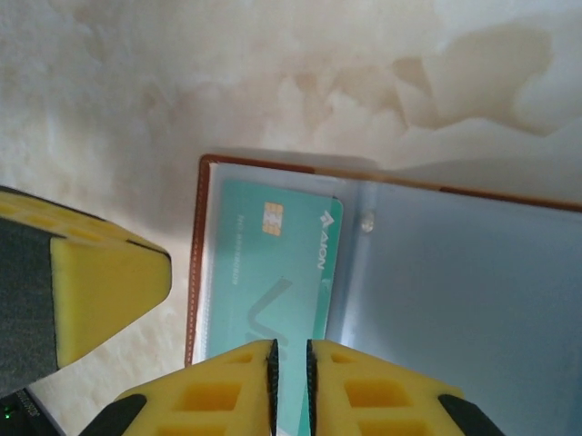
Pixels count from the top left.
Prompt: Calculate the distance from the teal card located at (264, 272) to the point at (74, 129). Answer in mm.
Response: 182

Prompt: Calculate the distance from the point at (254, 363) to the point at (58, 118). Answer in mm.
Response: 249

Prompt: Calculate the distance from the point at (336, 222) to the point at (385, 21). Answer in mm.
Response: 64

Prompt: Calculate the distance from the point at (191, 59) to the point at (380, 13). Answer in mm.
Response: 90

